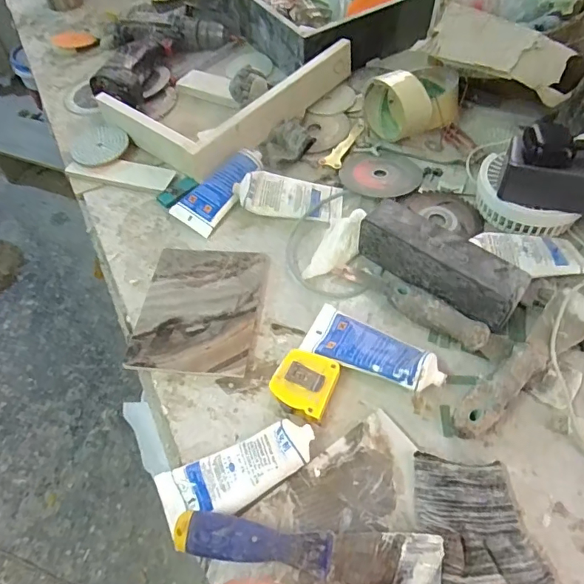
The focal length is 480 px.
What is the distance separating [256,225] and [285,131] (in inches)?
5.84

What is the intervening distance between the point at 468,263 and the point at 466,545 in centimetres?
23.5

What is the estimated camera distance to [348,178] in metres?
0.60

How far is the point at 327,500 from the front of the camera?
1.264 ft

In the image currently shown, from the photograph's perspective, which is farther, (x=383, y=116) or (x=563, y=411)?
(x=383, y=116)

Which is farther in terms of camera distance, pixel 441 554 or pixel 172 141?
pixel 172 141

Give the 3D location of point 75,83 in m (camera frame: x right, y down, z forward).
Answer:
(-0.348, -0.335, 0.775)

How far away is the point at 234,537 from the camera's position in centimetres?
35.3

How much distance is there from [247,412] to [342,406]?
8.8 cm

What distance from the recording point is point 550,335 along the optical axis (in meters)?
0.45

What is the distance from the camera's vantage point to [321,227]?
56.2 cm

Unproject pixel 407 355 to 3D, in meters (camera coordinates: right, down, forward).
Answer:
(0.105, 0.057, 0.439)

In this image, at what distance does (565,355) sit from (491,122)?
1.161 feet

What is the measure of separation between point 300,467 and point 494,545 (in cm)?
15.2

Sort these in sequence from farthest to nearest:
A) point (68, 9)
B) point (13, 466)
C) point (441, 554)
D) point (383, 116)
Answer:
point (13, 466) → point (68, 9) → point (383, 116) → point (441, 554)

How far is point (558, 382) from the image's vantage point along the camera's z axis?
0.43 metres

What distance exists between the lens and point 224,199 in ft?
1.91

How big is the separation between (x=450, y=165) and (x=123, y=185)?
1.382 ft

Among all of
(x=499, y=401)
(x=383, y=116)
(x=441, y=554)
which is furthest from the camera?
(x=383, y=116)

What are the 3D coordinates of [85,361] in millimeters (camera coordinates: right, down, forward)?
(-685, 229, 1603)

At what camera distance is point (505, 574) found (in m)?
0.34

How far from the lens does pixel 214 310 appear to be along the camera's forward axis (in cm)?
49.9

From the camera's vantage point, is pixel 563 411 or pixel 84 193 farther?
pixel 84 193
